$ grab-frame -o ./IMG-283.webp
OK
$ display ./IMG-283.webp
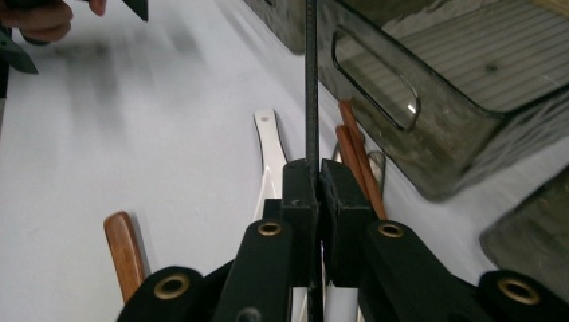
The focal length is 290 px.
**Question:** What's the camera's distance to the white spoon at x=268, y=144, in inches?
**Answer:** About 7.8 in.

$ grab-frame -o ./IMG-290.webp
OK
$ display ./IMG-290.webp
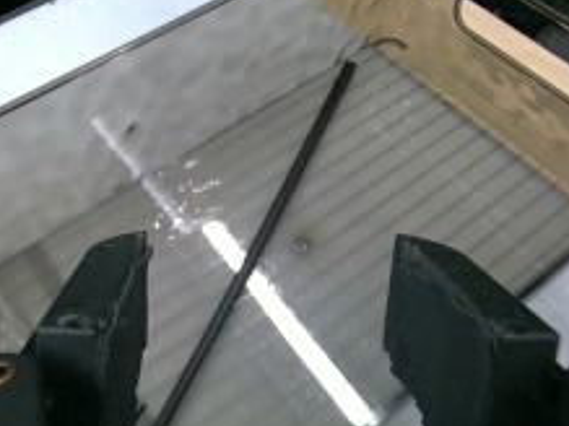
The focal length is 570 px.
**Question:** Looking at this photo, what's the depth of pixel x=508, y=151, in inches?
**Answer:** About 11.2 in.

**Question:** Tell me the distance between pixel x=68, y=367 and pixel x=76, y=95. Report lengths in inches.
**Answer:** About 6.3 in.

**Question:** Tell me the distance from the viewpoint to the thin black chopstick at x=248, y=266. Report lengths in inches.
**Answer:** About 9.5 in.

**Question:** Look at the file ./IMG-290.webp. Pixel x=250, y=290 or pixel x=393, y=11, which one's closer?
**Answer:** Pixel x=250, y=290.

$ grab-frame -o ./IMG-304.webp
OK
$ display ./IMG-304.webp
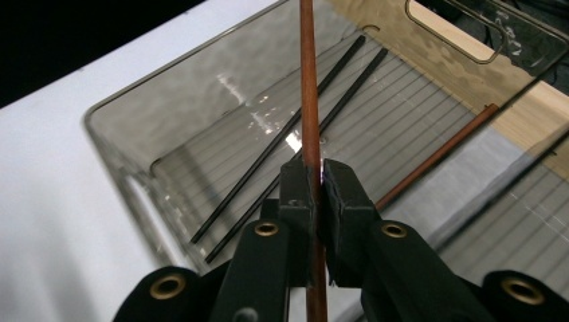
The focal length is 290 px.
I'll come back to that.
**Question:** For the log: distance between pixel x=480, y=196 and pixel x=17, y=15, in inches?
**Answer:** About 20.8 in.

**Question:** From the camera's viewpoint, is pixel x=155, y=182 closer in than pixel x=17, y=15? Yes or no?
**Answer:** Yes.

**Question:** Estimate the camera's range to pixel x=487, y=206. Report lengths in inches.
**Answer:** About 8.1 in.

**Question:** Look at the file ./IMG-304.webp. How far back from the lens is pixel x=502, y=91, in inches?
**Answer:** About 8.8 in.

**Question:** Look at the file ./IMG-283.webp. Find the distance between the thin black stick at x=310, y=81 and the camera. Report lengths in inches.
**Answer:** About 4.7 in.

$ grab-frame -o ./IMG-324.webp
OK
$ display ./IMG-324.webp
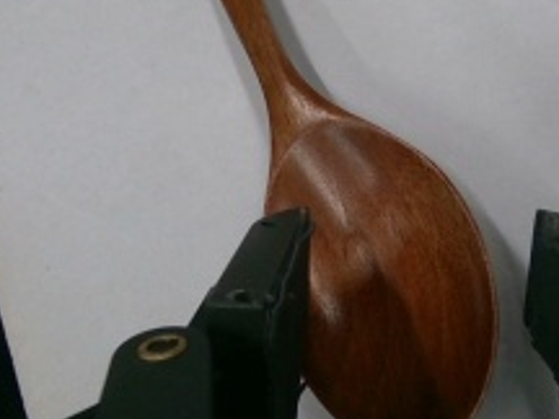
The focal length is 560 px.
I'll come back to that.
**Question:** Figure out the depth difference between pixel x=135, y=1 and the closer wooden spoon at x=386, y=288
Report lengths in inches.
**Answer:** About 3.2 in.

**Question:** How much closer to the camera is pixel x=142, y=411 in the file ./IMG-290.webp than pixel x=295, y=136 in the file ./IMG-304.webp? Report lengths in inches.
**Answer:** 1.4 in.

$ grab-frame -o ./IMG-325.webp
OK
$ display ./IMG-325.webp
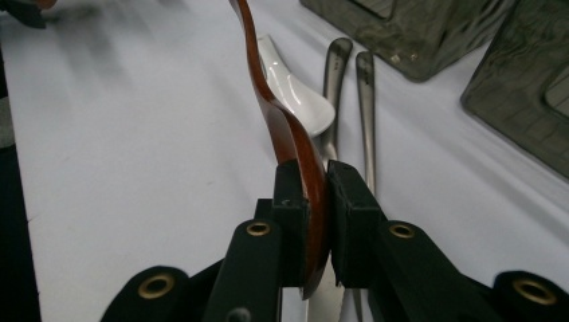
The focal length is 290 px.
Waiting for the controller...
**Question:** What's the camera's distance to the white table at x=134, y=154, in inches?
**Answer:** About 7.9 in.

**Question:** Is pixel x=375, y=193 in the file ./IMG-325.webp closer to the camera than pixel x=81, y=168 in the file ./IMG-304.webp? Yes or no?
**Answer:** Yes.

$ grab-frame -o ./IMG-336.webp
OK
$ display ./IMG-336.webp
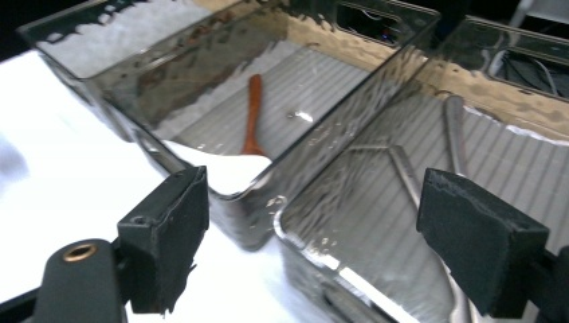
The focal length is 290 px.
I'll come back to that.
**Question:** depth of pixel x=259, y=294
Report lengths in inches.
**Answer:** About 7.6 in.

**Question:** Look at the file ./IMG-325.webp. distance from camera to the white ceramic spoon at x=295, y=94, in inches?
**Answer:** About 7.8 in.

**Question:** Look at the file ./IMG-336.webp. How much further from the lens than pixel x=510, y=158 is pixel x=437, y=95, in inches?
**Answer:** About 2.1 in.

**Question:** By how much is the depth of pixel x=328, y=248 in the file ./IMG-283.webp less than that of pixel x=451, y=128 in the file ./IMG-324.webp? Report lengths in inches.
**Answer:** 1.5 in.

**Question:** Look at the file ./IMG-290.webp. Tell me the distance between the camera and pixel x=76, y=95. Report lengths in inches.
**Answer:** About 8.1 in.

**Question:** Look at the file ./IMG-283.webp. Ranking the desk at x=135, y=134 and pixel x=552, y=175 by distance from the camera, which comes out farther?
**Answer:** The desk at x=135, y=134.

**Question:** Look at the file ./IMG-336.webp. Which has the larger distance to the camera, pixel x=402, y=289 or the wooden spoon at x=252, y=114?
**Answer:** The wooden spoon at x=252, y=114.

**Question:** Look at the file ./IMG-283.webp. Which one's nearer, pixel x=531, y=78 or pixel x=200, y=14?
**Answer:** Pixel x=531, y=78.

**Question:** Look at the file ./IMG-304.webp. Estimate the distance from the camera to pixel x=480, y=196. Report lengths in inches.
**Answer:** About 8.3 in.

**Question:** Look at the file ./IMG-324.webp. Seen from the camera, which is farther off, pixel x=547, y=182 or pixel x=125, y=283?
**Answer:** Pixel x=125, y=283.

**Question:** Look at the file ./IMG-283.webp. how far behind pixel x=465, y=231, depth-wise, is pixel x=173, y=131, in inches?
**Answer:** About 2.7 in.

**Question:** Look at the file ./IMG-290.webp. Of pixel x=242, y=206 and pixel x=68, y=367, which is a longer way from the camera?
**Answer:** Pixel x=242, y=206.

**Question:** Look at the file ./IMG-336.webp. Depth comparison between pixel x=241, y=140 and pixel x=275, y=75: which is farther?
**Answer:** Pixel x=275, y=75.

